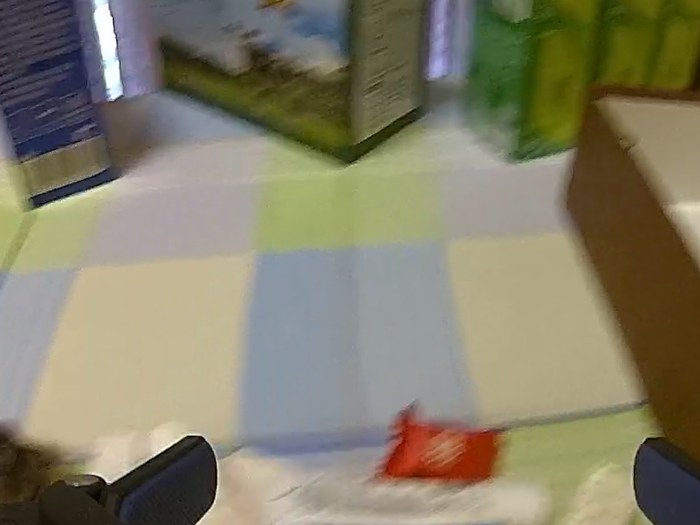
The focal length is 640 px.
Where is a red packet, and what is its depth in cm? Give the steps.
Position in the image: (439, 453)
Edges: (389, 440), (496, 470)
Size in pixels = √((496 - 389)² + (470 - 440)²) = 111 px
Physical size ≈ 6.4 cm
Depth = focal length · physical size / size in pixels = 640 · 6.4 / 111 = 36.9 cm
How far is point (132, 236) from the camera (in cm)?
48.8
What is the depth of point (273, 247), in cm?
48.8
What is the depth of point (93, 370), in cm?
39.1
